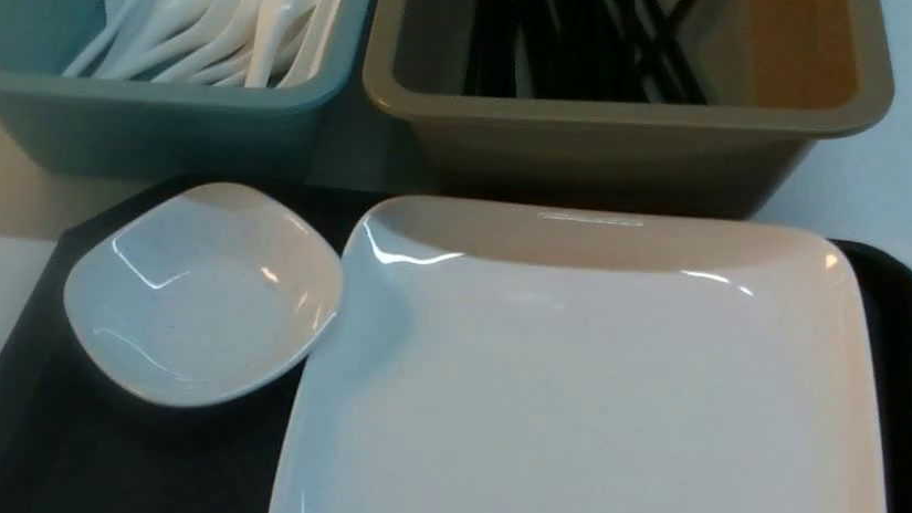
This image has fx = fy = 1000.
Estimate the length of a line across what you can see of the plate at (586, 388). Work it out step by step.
Physical span ≈ 24.5 cm
Edge pixels: (288, 429), (883, 478)
Span in the image = √((883 − 288)² + (478 − 429)²) = 597 px
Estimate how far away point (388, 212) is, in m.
0.508
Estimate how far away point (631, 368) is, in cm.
46.1
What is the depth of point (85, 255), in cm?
49.5
